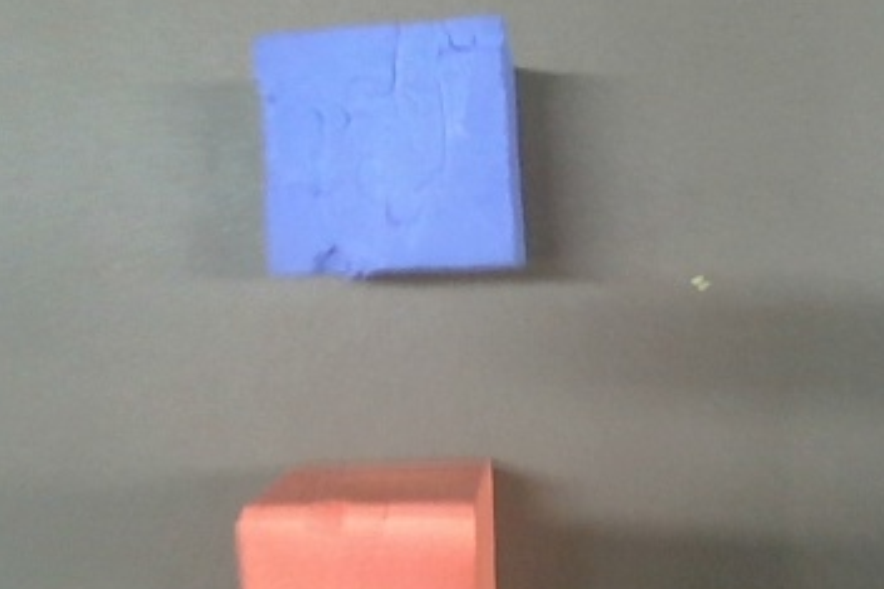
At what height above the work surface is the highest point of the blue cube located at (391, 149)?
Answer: ~5.9 cm
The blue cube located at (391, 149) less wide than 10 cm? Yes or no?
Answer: Yes
